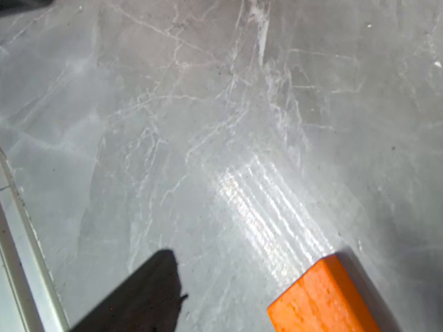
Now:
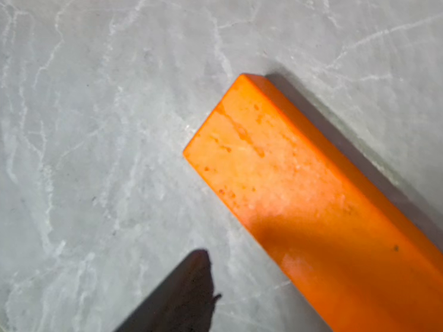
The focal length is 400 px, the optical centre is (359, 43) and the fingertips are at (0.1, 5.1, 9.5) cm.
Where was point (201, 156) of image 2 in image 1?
[280, 318]
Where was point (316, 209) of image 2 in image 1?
out of view
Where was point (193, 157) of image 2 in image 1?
[274, 315]
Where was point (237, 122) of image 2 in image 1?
[312, 299]
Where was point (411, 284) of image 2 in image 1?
out of view
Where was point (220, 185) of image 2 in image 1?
out of view
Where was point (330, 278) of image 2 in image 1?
out of view
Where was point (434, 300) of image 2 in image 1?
out of view
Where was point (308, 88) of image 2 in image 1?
[368, 275]
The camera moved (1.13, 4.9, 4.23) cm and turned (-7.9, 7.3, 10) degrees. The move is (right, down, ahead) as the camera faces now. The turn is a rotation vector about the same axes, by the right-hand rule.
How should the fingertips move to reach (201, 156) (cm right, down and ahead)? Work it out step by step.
Same point in image 1: (280, 318)
Lens distortion: small, but non-square pixels can throw off triangulation
Depth by eye ~ 11.2 cm
Right of the camera ~ -4.4 cm
Down from the camera ~ 2.9 cm
Offset = (right, down, depth) - fingertips = (-4.4, 2.9, 11.2) - (0.1, 5.1, 9.5) = (-4.5, -2.2, 1.7) cm
Would closing now pinch that exact spot? no
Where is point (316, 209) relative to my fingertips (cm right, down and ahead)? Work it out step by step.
Same point in image 1: out of view, so can't triangulate
Depth by eye ~ 10.3 cm
Right of the camera ~ -1.1 cm
Down from the camera ~ 4.0 cm
Offset = (right, down, depth) - fingertips = (-1.1, 4.0, 10.3) - (0.1, 5.1, 9.5) = (-1.2, -1.1, 0.8) cm
Would closing now pinch that exact spot? maybe
